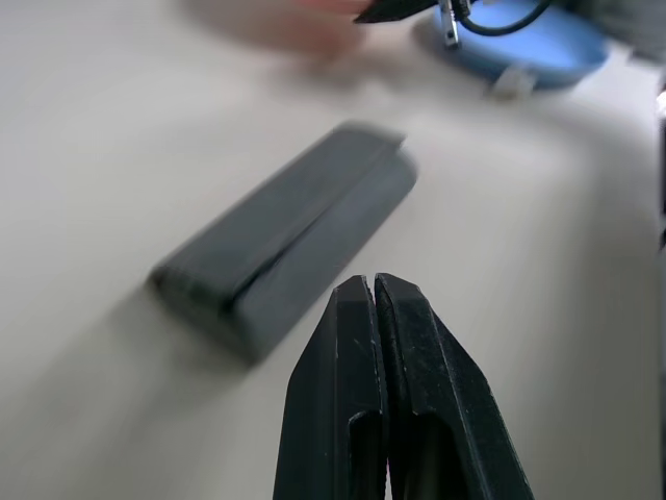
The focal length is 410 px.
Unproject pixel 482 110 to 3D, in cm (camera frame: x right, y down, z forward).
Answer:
(12.8, -12.1, 35.1)

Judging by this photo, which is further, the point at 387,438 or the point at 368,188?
the point at 368,188

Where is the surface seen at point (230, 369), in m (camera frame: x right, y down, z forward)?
(-0.043, 0.050, 0.173)

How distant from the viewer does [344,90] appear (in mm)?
342

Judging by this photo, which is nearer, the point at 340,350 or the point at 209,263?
the point at 340,350

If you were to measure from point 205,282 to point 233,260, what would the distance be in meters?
0.015

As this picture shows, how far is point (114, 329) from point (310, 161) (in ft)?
0.404

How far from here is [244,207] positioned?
0.189m

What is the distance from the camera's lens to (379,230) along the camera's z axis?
0.793 ft

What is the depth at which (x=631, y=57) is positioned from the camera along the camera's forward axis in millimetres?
497

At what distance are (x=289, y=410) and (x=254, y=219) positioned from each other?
131 millimetres

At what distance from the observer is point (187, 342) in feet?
0.587

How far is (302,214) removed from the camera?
188 millimetres

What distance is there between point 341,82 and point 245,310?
0.261 meters

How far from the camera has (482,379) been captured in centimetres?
6.5

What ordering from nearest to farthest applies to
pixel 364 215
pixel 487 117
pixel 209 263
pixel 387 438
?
pixel 387 438 < pixel 209 263 < pixel 364 215 < pixel 487 117

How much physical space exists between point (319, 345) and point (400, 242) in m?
0.173

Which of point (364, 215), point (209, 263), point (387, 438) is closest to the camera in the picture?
point (387, 438)

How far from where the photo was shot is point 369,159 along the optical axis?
0.223 metres

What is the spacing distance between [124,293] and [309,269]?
0.288ft

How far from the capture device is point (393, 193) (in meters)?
0.232

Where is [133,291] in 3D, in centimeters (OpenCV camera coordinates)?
(-9.3, 1.8, 19.1)

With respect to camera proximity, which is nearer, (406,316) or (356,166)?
(406,316)
